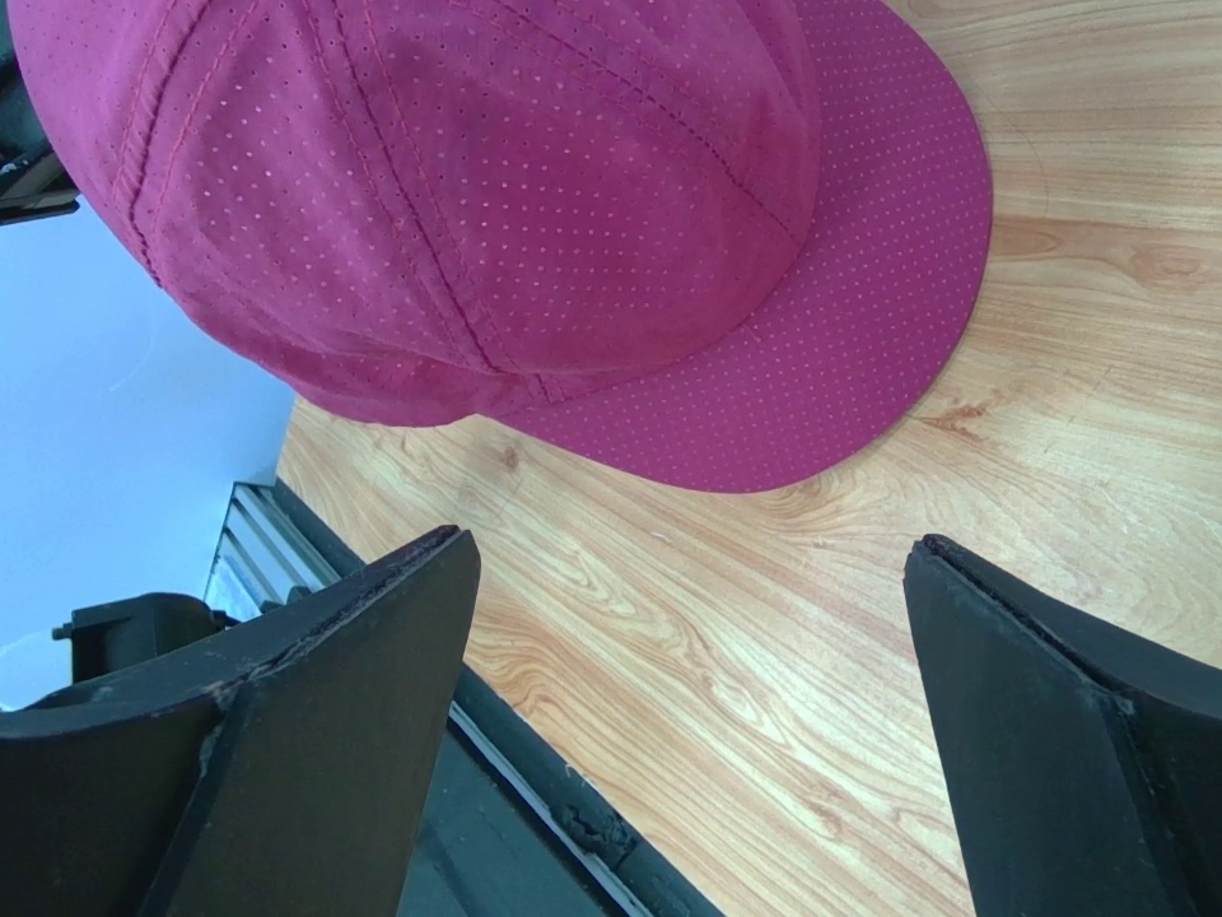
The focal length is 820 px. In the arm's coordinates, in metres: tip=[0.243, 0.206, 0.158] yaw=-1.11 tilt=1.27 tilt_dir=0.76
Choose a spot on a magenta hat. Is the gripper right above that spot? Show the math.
Magenta hat: at (597, 220)
Going straight down, the gripper lands at: (1015, 601)
Gap right in the picture ≈ -0.026 m
Gap up in the picture ≈ 0.078 m
Picture right, in the arm's axes = (cos(yaw), sin(yaw)) = (cos(-1.11), sin(-1.11)) = (0.445, -0.896)
Picture up, in the arm's axes = (-sin(yaw), cos(yaw)) = (0.896, 0.445)
Move = gap right × picture right + gap up × picture up = -0.026 × (0.445, -0.896) + 0.078 × (0.896, 0.445) = (0.058, 0.058) m
New position = tip + move = (0.243, 0.206) + (0.058, 0.058) = (0.301, 0.264) m
Length of the move = √(0.058² + 0.058²) = 0.082 m
Lined up (within 0.02 m)? 0.082 ≥ 0.02, so no
